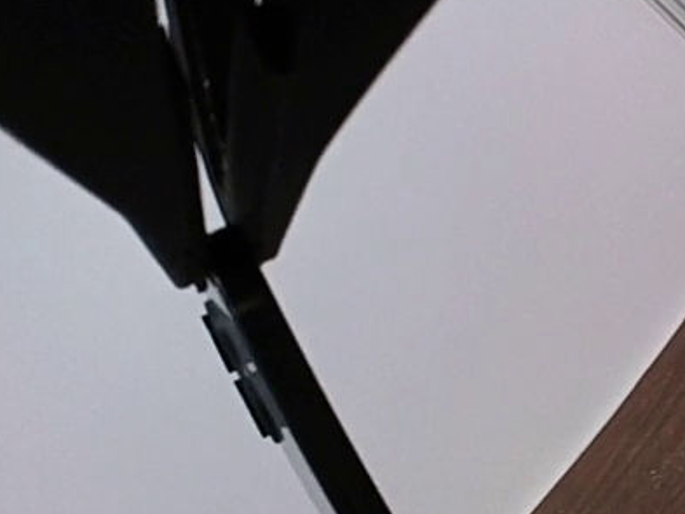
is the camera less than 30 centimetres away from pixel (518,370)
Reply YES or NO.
NO.
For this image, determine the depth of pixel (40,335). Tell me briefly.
66.0 centimetres, roughly.
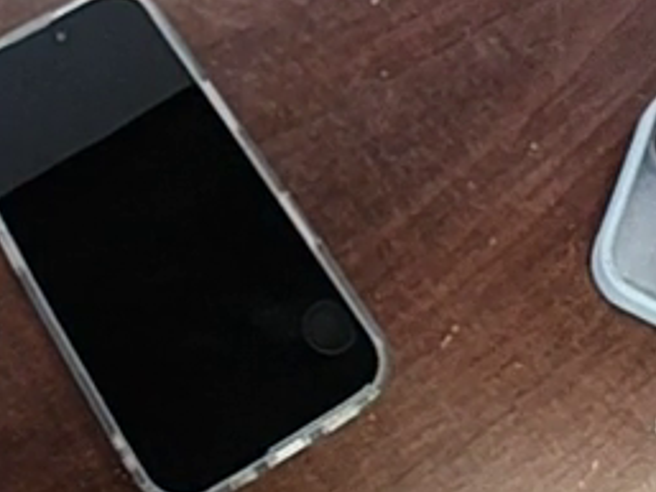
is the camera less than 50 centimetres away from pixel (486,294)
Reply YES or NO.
YES.
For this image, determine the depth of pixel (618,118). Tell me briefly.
27.1 centimetres, roughly.
